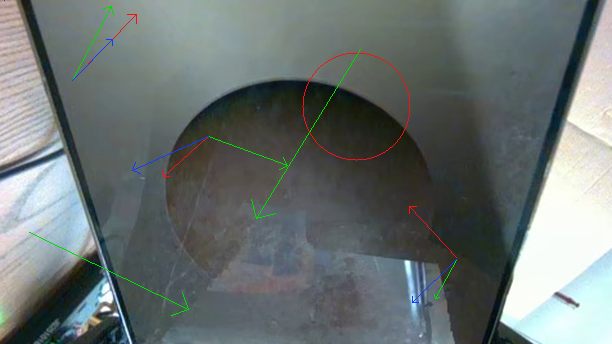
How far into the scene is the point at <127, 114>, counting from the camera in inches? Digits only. 2.8
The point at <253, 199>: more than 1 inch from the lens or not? Yes
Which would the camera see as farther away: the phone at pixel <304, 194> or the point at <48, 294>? point at <48, 294>
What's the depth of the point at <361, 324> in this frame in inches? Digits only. 3.5
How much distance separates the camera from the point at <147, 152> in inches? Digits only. 2.9
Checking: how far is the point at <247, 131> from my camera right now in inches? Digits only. 2.8
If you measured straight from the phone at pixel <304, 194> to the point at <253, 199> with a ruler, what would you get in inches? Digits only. 0.4
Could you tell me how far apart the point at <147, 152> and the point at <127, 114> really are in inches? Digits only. 0.3
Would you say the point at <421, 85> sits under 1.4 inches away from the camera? No
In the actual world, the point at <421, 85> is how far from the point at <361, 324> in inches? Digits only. 2.1
